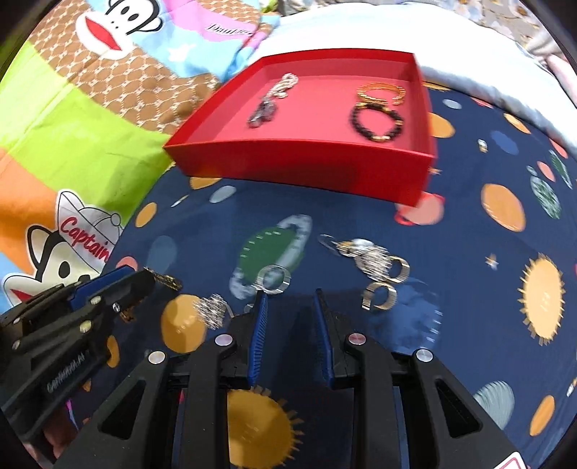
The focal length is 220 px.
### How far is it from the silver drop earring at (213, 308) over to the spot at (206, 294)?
~0.013 m.

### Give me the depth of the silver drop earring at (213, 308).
~0.150 m.

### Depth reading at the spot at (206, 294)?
~0.156 m.

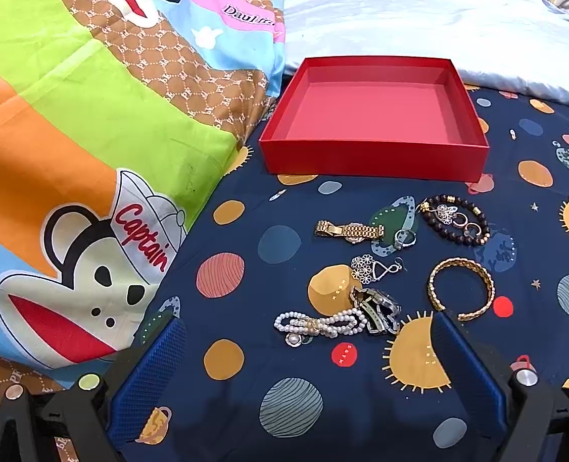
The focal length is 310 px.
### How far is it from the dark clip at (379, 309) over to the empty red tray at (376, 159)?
~0.154 m.

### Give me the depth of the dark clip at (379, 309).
~0.226 m.

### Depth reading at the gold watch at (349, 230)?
~0.281 m.

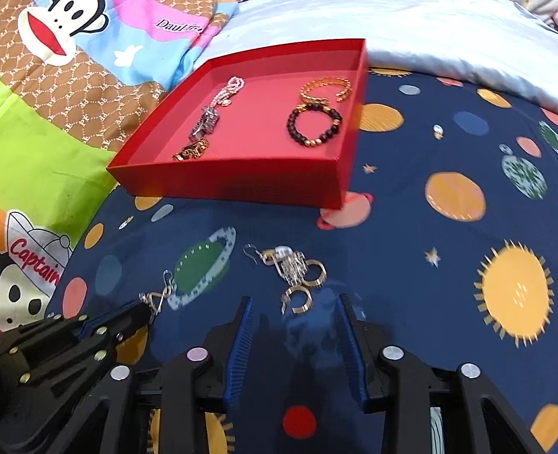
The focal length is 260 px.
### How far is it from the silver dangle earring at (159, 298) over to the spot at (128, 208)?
~0.131 m.

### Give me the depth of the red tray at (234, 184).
~0.194 m.

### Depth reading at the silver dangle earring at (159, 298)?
~0.186 m.

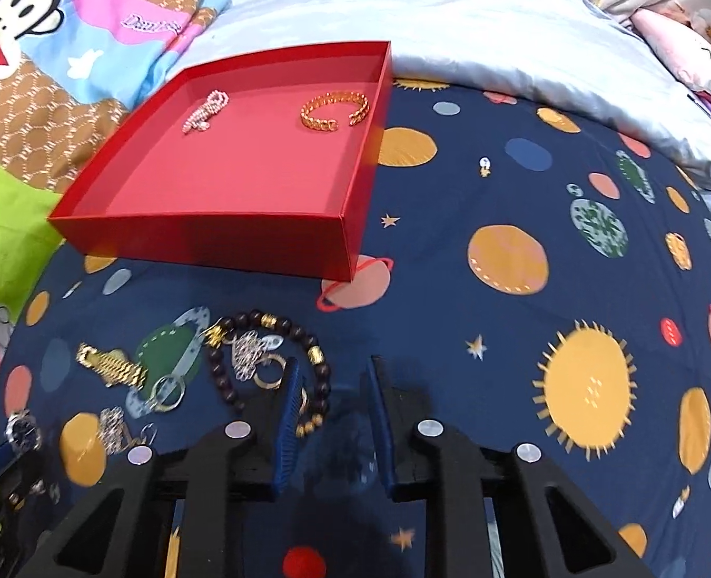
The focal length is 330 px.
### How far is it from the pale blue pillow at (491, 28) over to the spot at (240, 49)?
~0.330 m.

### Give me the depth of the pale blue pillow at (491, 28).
~0.308 m.

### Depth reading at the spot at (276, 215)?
~0.129 m.

